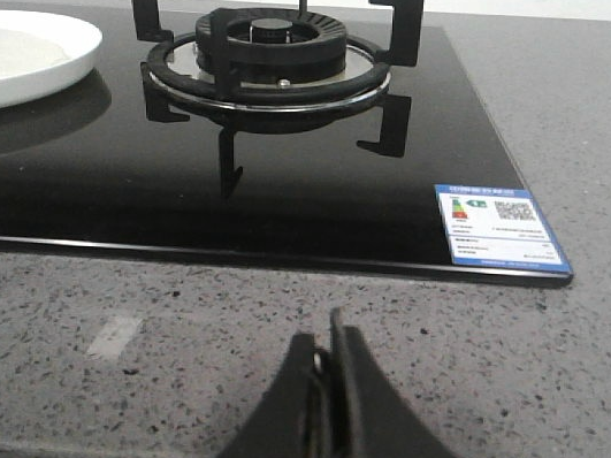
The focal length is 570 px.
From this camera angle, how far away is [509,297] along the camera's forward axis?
220 mm

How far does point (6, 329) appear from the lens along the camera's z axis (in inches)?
7.70

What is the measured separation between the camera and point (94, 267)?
226mm

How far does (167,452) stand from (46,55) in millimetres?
355

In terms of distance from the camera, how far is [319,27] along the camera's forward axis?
425 millimetres

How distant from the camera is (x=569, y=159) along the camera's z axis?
0.329 metres

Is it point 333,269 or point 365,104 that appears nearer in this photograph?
point 333,269

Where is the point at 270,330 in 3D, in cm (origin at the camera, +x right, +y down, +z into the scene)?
(-1.2, 3.6, 20.0)

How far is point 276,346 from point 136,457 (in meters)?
0.055

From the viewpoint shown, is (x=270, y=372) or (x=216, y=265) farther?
(x=216, y=265)

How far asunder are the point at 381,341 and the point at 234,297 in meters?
0.057

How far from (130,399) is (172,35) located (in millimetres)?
339

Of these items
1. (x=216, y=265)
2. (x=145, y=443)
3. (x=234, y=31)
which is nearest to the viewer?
(x=145, y=443)

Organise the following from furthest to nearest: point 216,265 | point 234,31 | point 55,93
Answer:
point 234,31
point 55,93
point 216,265

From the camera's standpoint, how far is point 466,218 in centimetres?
25.4

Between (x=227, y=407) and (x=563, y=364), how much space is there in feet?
0.369

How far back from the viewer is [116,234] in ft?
0.777

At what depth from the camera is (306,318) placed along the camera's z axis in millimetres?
206

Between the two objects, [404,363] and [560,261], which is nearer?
[404,363]

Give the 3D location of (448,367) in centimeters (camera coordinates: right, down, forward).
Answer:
(4.7, 4.6, 18.8)

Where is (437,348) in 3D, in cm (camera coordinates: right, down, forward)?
(4.6, 4.1, 19.6)

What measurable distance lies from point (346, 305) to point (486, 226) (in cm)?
8.0

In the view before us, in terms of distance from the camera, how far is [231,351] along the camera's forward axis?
7.51 inches
